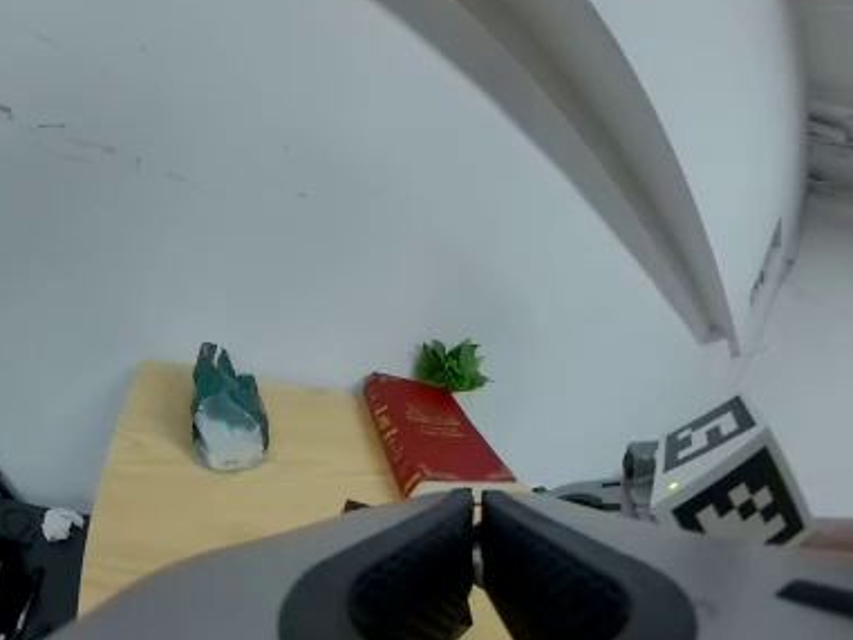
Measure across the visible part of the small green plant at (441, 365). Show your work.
Physical span ≈ 14.0 cm
Endpoints: (417, 365), (480, 365)
Span in pixels = 480 − 417 = 63 px
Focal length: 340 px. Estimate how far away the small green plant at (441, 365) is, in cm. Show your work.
Depth = focal length × physical span / span in pixels = 340 × 14.0 / 63 = 75.6 cm
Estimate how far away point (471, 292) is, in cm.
68.9
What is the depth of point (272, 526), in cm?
28.1
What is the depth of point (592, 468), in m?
1.554
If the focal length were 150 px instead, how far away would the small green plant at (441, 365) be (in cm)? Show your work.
Depth = focal length × physical span / span in pixels = 150 × 14.0 / 63 = 33.3 cm
